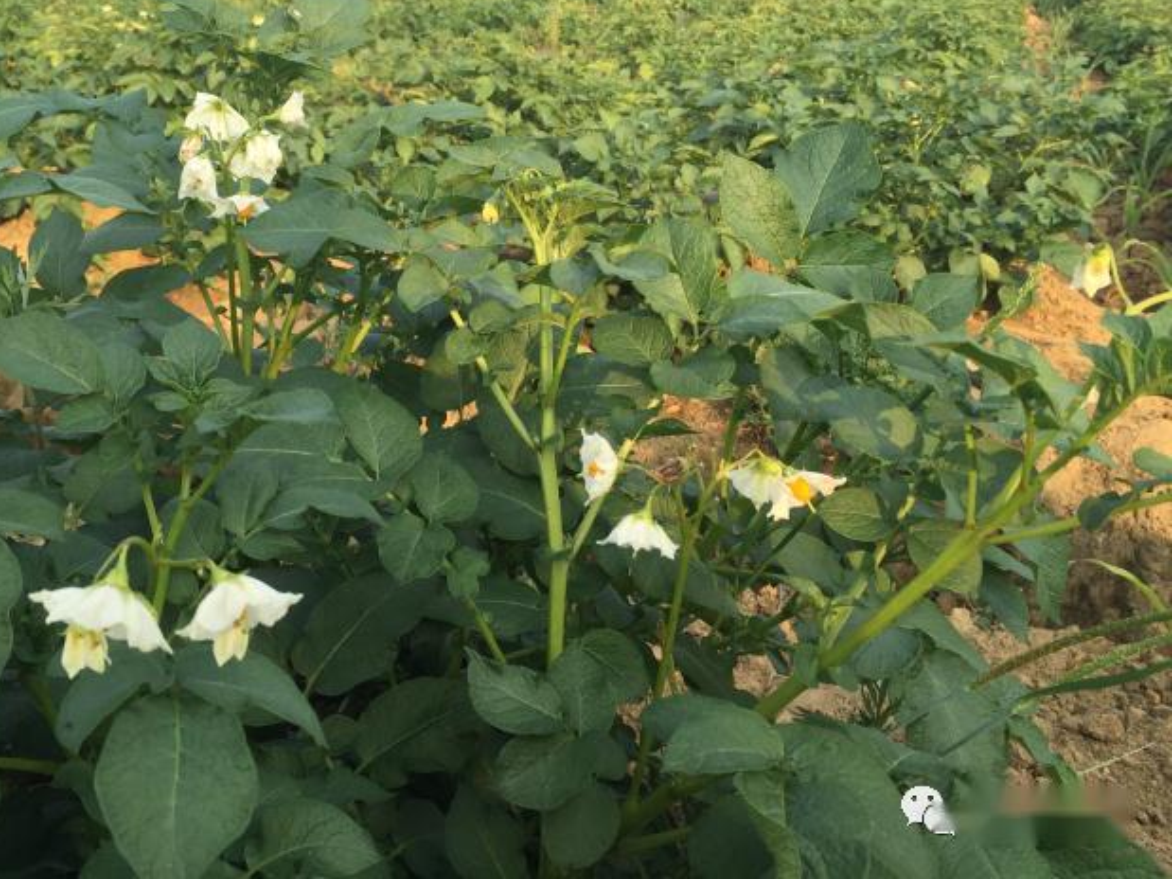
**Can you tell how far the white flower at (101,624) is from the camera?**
42.4 centimeters

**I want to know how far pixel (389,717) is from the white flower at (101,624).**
7.7 centimeters

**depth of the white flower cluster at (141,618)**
42.5 centimeters

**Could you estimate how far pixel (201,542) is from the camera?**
43.4 centimeters

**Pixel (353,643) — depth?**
44.1 centimeters

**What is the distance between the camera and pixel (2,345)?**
43.3 centimeters

